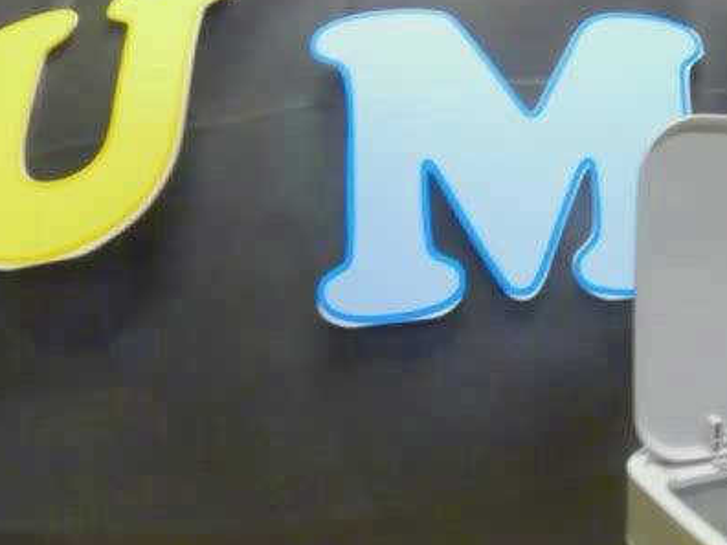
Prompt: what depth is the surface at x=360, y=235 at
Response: Around 19.9 inches

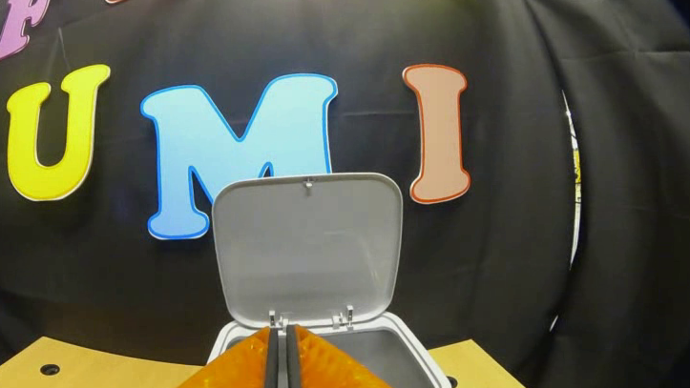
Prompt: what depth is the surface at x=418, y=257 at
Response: Around 22.9 inches

